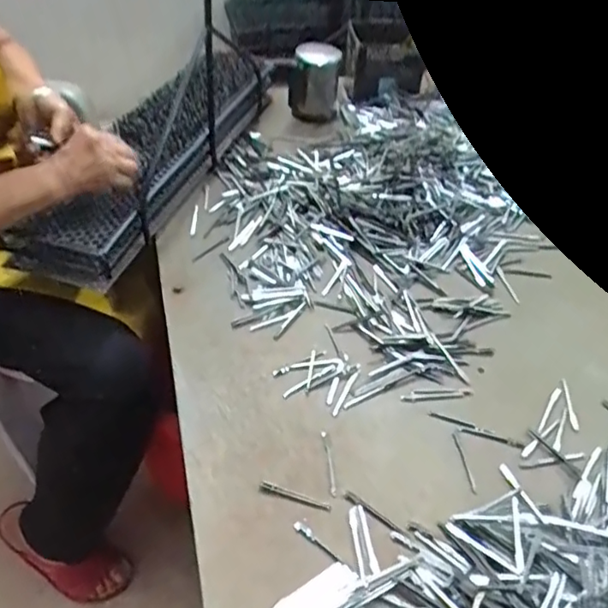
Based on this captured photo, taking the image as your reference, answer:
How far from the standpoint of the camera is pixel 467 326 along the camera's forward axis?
69.3 cm

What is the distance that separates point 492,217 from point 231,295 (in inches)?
16.41

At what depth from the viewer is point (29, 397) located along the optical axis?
76.3 centimetres

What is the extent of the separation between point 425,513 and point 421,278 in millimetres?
324

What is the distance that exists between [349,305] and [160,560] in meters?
0.592

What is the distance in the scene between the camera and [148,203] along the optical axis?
0.721 metres

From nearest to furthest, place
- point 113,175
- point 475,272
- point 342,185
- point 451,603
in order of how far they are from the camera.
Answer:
point 451,603 → point 113,175 → point 475,272 → point 342,185

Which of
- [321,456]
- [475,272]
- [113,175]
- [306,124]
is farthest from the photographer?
[306,124]

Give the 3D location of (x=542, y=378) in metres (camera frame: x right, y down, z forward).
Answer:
(0.268, 0.084, 0.647)

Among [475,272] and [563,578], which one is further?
[475,272]

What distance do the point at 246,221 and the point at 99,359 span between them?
0.899 feet

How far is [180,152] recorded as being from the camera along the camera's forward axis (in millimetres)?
799

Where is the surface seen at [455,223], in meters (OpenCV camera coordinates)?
(0.217, -0.115, 0.826)

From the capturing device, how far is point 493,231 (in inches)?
32.85

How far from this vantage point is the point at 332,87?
1054 millimetres

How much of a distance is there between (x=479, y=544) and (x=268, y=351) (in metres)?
0.290

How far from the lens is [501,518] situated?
1.685 feet

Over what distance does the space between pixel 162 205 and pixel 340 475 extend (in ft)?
1.425

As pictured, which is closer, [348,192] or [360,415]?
[360,415]

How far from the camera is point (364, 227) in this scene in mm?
798

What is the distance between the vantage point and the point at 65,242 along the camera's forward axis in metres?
0.660

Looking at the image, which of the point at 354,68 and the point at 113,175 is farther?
the point at 354,68

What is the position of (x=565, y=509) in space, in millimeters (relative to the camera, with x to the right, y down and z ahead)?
(241, 189, 529)
